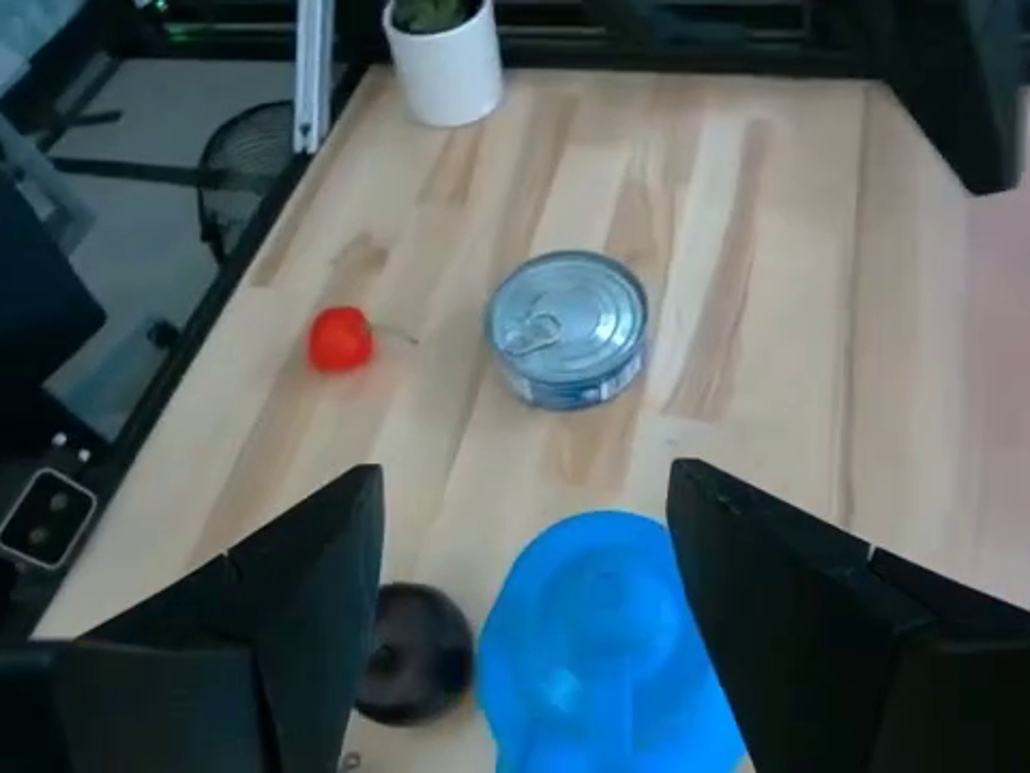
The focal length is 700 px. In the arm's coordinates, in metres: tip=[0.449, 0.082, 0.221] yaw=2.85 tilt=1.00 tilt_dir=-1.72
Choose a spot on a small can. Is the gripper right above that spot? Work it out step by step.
Small can: at (567, 308)
Spot straight below the gripper: (584, 626)
Gap right in the picture ≈ -0.001 m
Gap up in the picture ≈ 0.199 m
Picture right, in the arm's axes = (cos(yaw), sin(yaw)) = (cos(2.85), sin(2.85)) = (-0.958, 0.287)
Picture up, in the arm's axes = (-sin(yaw), cos(yaw)) = (-0.287, -0.958)
Move = gap right × picture right + gap up × picture up = -0.001 × (-0.958, 0.287) + 0.199 × (-0.287, -0.958) = (-0.056, -0.191) m
Goal = tip + move = (0.449, 0.082) + (-0.056, -0.191) = (0.393, -0.109) m
Distance to move = √((-0.056)² + (-0.191)²) = 0.199 m
Lined up (within 0.02 m)? 0.199 ≥ 0.02, so no
